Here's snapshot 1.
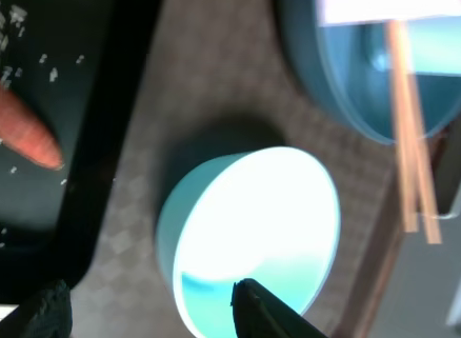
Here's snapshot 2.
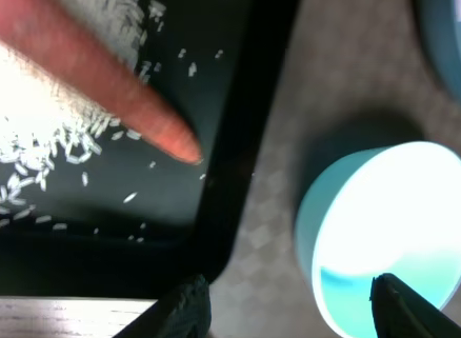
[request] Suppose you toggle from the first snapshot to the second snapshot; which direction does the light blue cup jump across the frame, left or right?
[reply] right
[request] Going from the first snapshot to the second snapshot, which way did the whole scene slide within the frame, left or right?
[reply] right
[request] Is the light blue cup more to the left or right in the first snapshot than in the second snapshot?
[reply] left
